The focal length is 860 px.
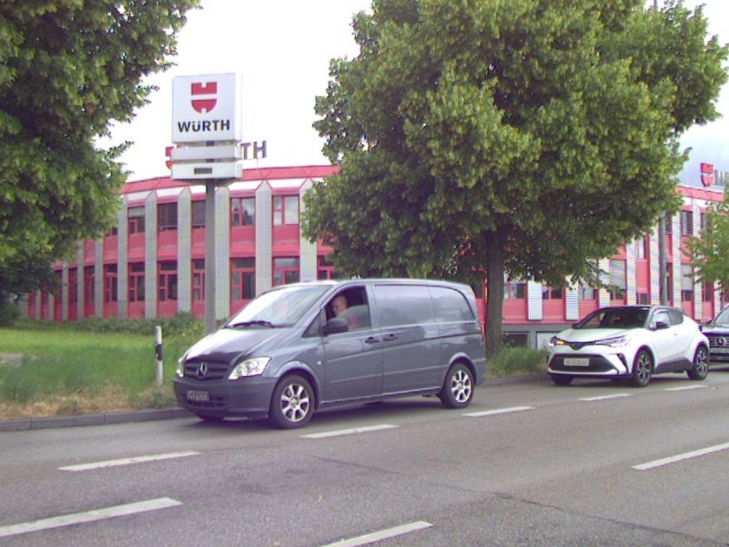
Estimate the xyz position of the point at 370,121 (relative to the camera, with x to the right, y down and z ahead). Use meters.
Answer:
(0.09, -3.40, 20.40)

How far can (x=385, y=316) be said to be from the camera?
38.2 ft

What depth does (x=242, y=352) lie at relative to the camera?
1037 cm

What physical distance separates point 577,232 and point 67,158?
40.0 feet

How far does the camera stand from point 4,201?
37.5 ft

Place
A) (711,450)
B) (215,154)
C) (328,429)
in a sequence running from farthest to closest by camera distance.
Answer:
(215,154) > (328,429) > (711,450)

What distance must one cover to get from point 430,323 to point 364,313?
1015mm

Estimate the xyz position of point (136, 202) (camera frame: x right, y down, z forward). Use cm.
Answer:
(-1163, -351, 4297)

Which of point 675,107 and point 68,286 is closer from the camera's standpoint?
point 675,107

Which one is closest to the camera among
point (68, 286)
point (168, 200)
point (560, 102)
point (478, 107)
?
point (478, 107)

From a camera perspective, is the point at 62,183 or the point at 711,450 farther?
the point at 62,183

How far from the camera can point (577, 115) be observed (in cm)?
1767

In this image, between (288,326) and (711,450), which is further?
(288,326)

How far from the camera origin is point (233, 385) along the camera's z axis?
10.2 meters

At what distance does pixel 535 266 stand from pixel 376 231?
16.7ft

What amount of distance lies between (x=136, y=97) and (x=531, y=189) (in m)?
8.78

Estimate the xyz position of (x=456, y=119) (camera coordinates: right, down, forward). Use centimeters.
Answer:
(169, -278, 1661)

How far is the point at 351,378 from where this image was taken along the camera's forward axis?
1104 centimetres

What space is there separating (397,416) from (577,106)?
8960 millimetres

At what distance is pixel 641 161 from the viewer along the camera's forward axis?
18255mm

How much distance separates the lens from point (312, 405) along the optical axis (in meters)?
10.5

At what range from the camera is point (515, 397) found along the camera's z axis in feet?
45.3

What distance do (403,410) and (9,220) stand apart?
6156mm
